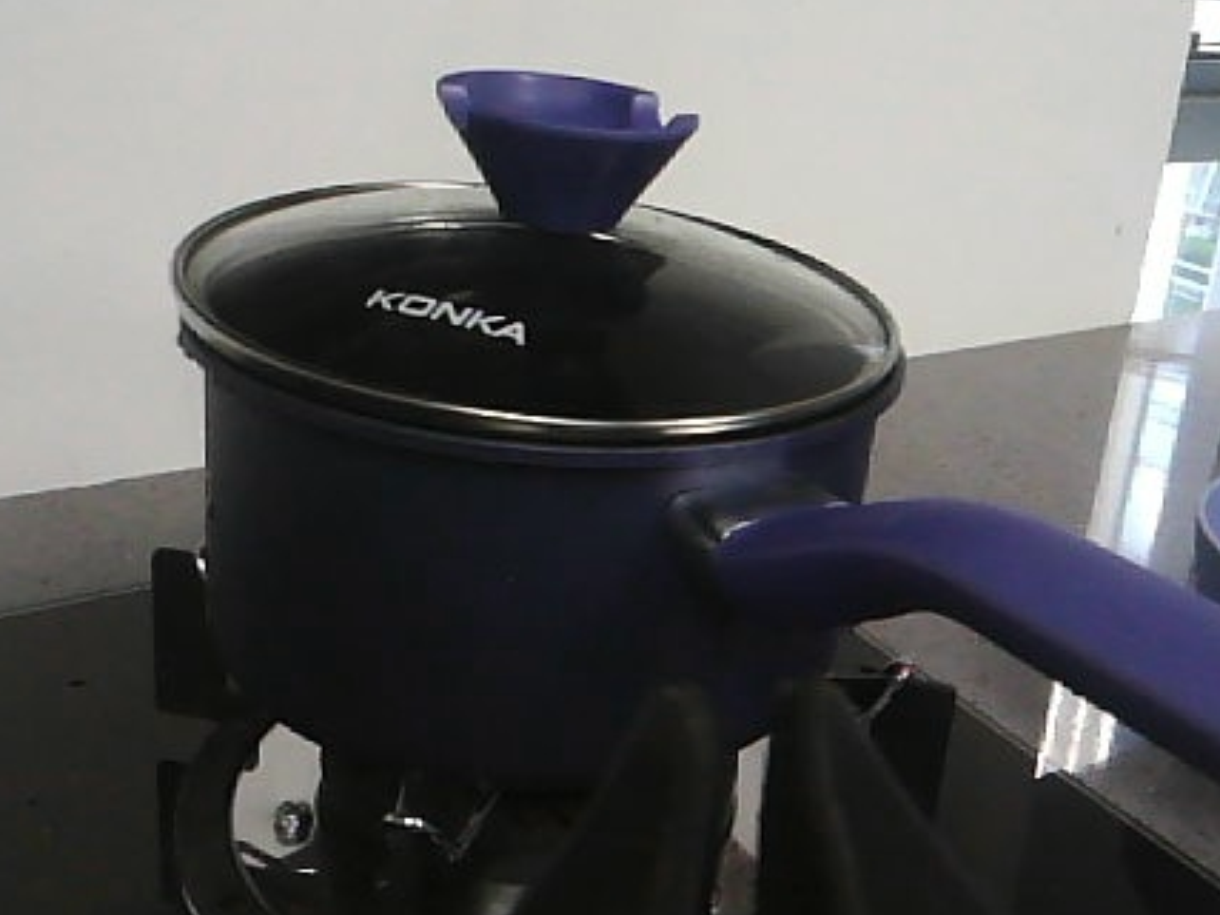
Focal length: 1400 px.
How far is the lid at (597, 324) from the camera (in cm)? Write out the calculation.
Actual size: about 15.8 cm
Edge pixels: (174, 274), (898, 360)
Size in pixels = sqrt((898 - 174)^2 + (360 - 274)^2) = 729 px
Depth = focal length * actual size / size in pixels = 1400 * 15.8 / 729 = 30.3 cm
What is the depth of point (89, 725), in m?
0.408
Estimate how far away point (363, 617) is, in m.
0.275
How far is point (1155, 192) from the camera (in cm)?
90.0
